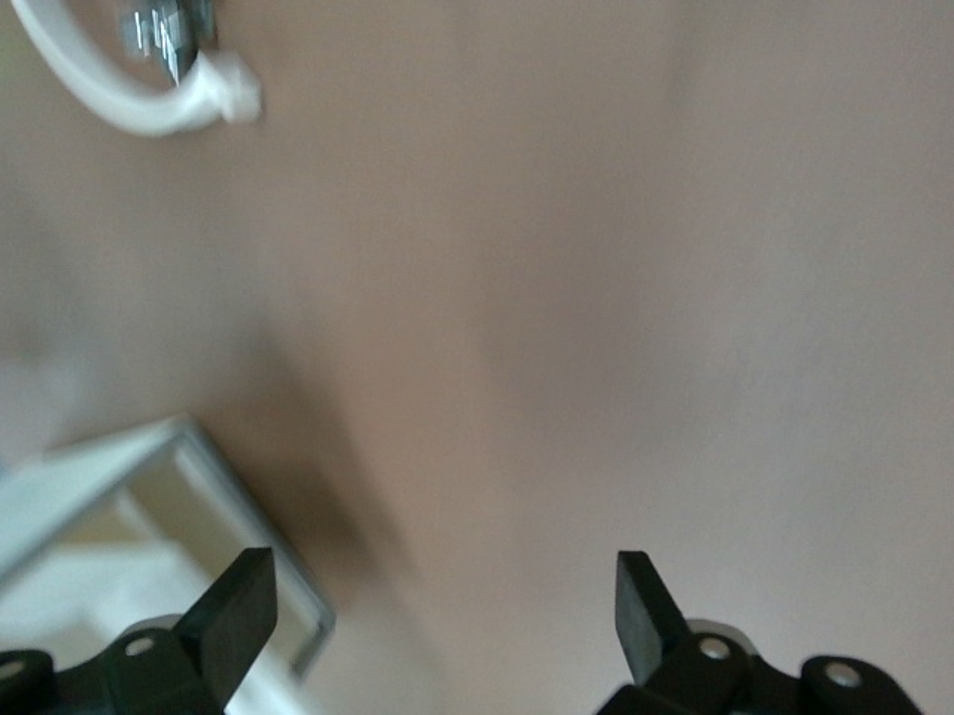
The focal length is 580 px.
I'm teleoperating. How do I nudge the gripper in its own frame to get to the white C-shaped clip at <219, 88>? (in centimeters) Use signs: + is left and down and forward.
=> [+13.6, -20.2, +17.4]
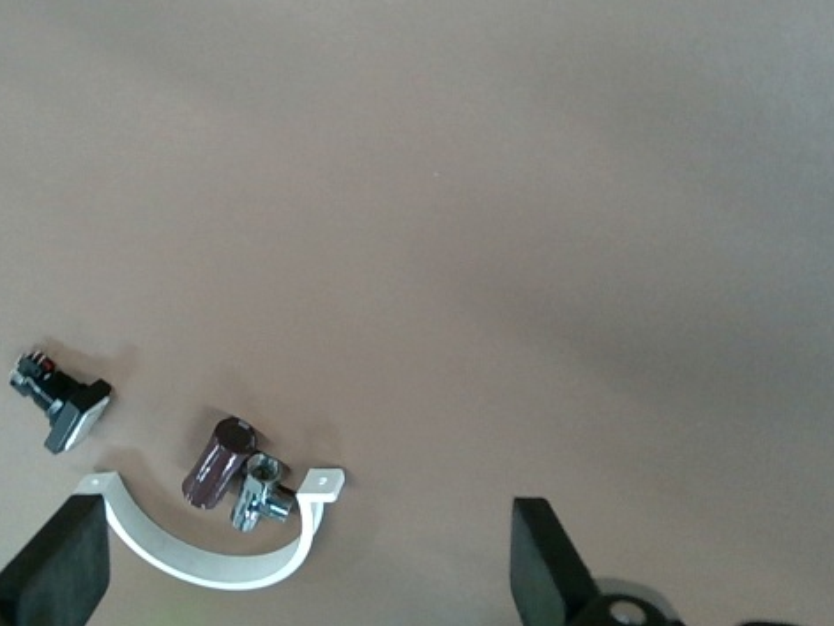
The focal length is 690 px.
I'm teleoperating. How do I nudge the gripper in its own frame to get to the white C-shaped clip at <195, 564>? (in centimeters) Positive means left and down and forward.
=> [+10.6, +18.0, +32.6]
